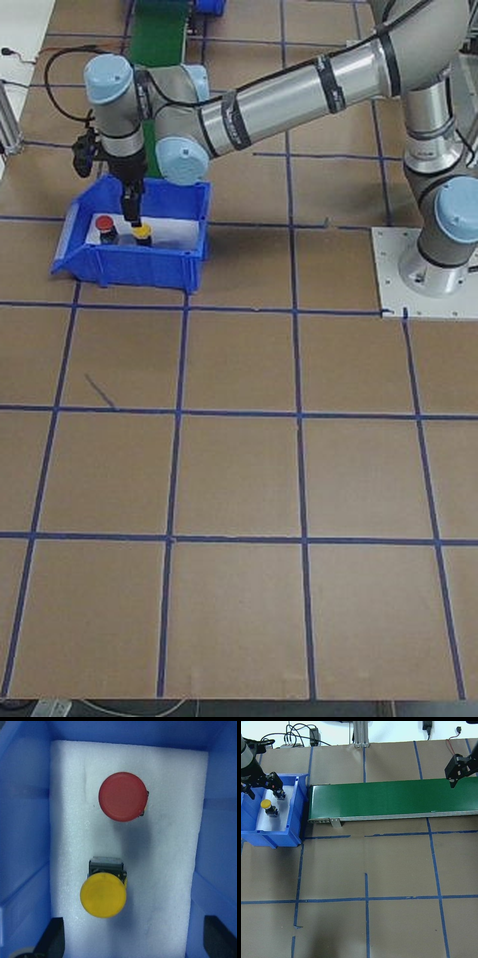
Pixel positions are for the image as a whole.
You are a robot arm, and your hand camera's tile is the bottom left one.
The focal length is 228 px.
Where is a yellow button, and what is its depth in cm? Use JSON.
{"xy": [103, 895], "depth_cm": 19.5}
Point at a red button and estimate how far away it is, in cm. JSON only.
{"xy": [122, 796], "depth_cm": 17.5}
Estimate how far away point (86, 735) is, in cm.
23.4
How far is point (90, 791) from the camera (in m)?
0.24
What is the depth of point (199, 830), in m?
0.25
